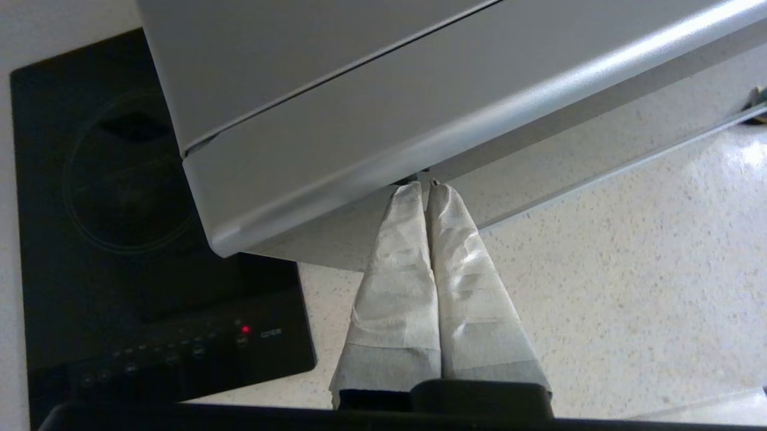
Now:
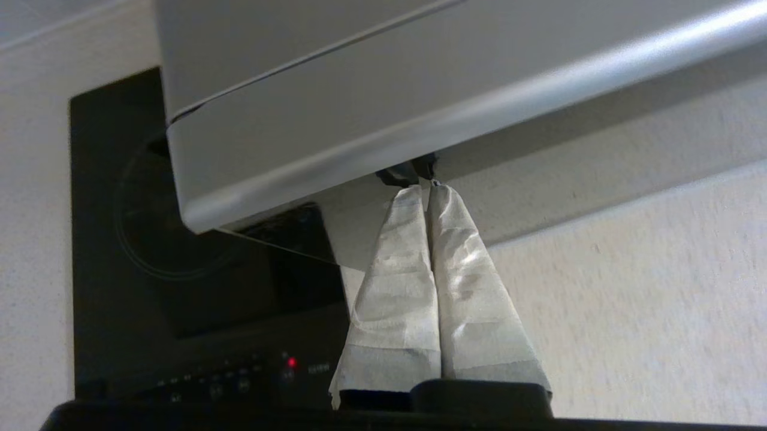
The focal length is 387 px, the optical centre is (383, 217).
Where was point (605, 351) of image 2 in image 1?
[531, 306]
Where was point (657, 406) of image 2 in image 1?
[573, 352]
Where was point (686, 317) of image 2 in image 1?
[600, 274]
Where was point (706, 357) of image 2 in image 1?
[614, 308]
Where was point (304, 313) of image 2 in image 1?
[256, 282]
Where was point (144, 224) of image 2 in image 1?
[95, 200]
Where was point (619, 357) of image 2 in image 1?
[543, 311]
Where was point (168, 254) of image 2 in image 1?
[121, 229]
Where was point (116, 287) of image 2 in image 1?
[67, 263]
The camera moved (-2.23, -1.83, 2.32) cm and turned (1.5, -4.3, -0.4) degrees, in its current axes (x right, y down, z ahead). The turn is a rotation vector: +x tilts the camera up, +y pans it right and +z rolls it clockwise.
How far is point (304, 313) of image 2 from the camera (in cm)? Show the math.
Same point in image 1: (256, 282)
Lens distortion: small
Corrected for the turn = (256, 282) rotated by (-1.5, 4.3, 0.4) degrees = (286, 290)
Parallax in y = 290 - 313 = -23 px
Pixels from centre = 290 - 217 = 73 px
Depth = (focal length × move down - pixels from centre × move ahead) / parallax = (387 × (-1.83) - 73 × 2.32) / (-23) = (-708.21 - 169.36) / (-23) = -877.57 / (-23) = 38.2 cm
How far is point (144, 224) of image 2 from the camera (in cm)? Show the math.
Same point in image 1: (95, 200)
Lens distortion: small
Corrected for the turn = (95, 200) rotated by (-1.5, 4.3, 0.4) degrees = (138, 209)
Parallax in y = 209 - 224 = -15 px
Pixels from centre = 209 - 217 = -8 px
Depth = (focal length × move down - pixels from centre × move ahead) / parallax = (387 × (-1.83) - (-8) × 2.32) / (-15) = (-708.21 - (-18.56)) / (-15) = -689.65 / (-15) = 46.0 cm
